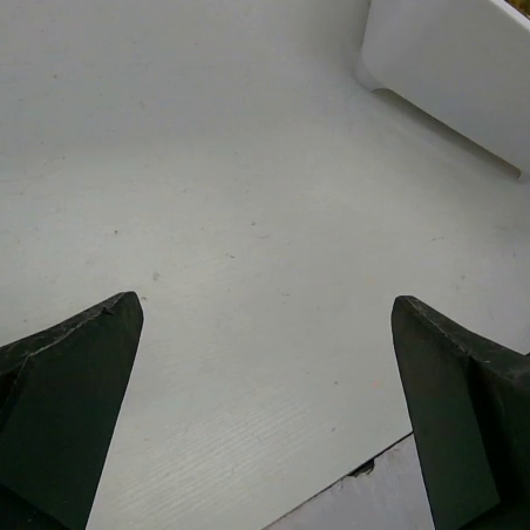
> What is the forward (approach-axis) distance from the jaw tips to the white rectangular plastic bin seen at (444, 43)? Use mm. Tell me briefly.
Around 350 mm forward.
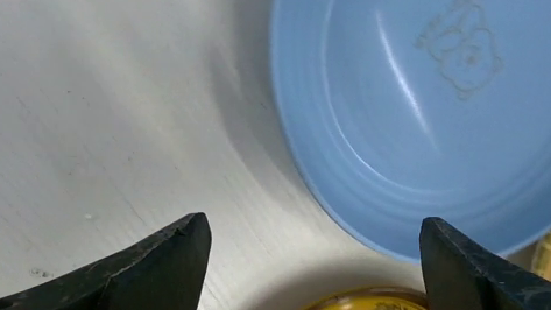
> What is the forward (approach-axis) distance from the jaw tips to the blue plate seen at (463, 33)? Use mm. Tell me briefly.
Around 112 mm forward.
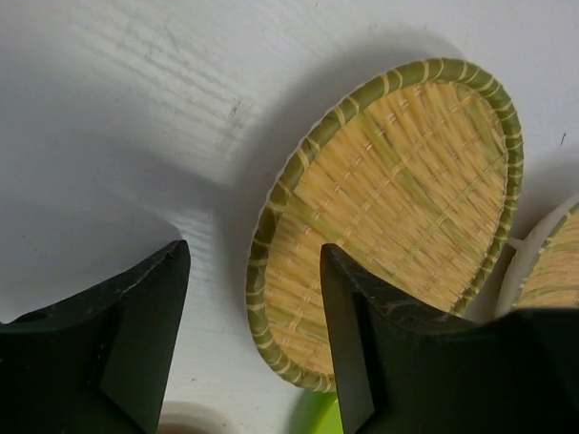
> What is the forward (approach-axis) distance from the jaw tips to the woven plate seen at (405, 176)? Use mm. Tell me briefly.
Around 48 mm forward.
